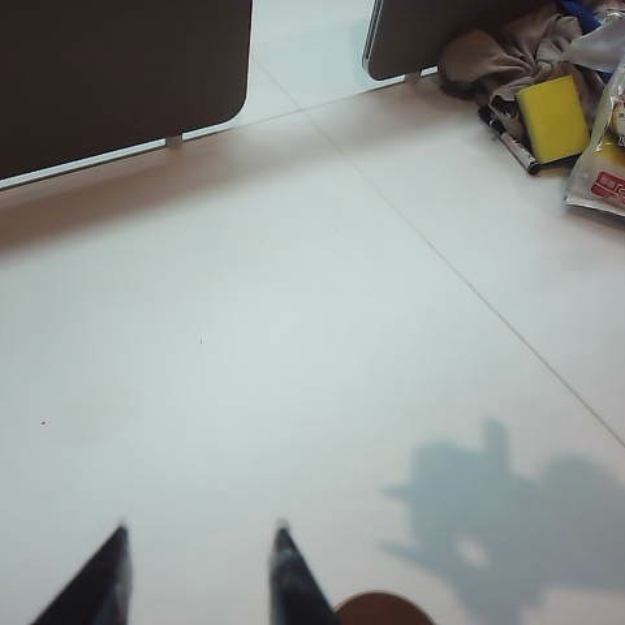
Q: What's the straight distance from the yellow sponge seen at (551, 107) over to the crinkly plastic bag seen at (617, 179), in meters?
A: around 0.140 m
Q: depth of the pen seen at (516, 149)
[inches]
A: around 32.9 in
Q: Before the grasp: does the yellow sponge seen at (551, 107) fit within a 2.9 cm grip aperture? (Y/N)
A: N
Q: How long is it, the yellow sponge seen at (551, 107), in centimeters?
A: around 10.4 cm
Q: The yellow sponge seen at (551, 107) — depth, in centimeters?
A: around 79.6 cm
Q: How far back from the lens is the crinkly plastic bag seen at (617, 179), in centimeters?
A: around 72.6 cm
